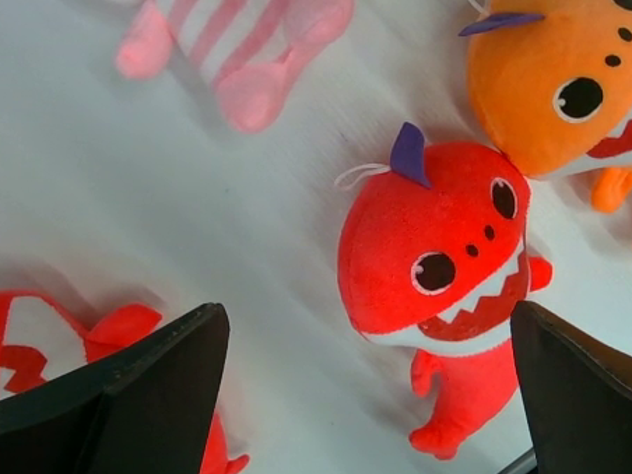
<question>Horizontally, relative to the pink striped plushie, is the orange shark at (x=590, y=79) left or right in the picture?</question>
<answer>right</answer>
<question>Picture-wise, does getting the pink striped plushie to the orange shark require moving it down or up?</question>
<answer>down</answer>
